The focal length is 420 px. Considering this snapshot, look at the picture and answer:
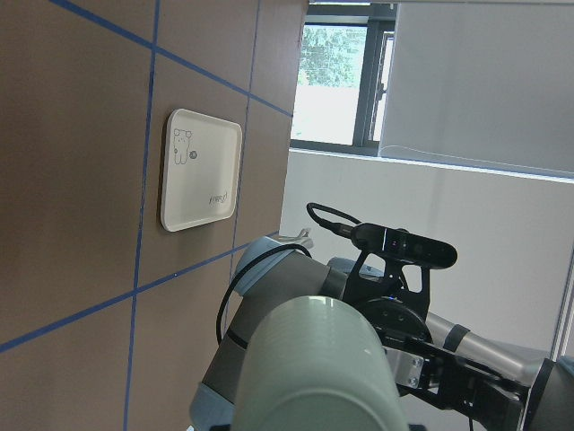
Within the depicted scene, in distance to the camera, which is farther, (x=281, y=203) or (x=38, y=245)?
(x=281, y=203)

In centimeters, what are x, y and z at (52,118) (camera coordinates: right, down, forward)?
(-27.7, -11.6, 49.0)

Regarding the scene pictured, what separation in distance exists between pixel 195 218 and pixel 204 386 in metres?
0.431

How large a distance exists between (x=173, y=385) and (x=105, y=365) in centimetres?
26.4

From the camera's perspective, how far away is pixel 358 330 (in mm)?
176

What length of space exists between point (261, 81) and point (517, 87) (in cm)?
166.0

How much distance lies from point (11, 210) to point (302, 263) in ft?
1.083

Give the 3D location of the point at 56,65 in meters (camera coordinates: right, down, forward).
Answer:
(-0.268, -0.176, 0.483)

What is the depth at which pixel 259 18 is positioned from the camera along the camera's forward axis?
100.2 cm

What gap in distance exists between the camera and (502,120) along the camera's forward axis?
216.6cm

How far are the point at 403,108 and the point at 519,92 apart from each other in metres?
0.579

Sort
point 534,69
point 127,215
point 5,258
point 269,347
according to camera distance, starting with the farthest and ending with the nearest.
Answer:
point 534,69 → point 127,215 → point 5,258 → point 269,347

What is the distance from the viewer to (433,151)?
2297mm

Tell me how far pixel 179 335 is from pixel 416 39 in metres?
2.060

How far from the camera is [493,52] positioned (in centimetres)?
214.3

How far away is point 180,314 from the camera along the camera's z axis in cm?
86.6

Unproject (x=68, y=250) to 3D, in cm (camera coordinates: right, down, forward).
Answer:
(-28.7, 4.3, 54.7)

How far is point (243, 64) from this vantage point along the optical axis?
0.958 meters

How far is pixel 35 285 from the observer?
0.505 metres

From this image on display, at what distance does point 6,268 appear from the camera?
464mm

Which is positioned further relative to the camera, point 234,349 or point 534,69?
point 534,69

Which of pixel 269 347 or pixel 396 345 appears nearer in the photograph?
pixel 269 347

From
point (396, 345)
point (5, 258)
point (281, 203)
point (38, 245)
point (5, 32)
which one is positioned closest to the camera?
point (396, 345)
